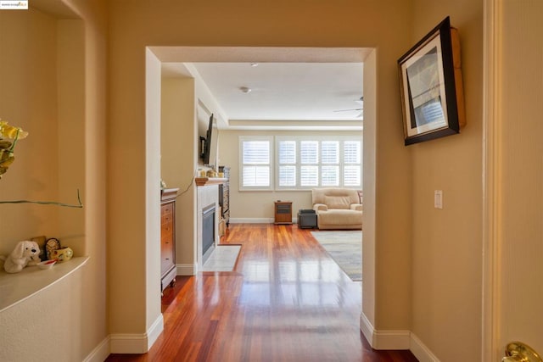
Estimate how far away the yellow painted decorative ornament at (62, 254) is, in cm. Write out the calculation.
Edge pixels: (50, 257), (73, 252)
Physical size ≈ 13.7 cm
Size in pixels = √((73 − 50)² + (257 − 252)²) = 24 px
Focal length ≈ 290 px
Distance from the camera = focal length × physical size / size in pixels = 290 × 13.7 / 24 = 165.5 cm
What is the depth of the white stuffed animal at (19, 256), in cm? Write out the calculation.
Edge pixels: (3, 264), (39, 247)
Physical size ≈ 20.5 cm
Size in pixels = √((39 − 3)² + (264 − 247)²) = 40 px
Distance from the camera = focal length × physical size / size in pixels = 290 × 20.5 / 40 = 148.6 cm
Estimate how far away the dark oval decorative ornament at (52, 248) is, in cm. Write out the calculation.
Edge pixels: (51, 237), (51, 259)
Physical size ≈ 13.2 cm
Size in pixels = 259 − 237 = 22 px
Distance from the camera = focal length × physical size / size in pixels = 290 × 13.2 / 22 = 174.0 cm
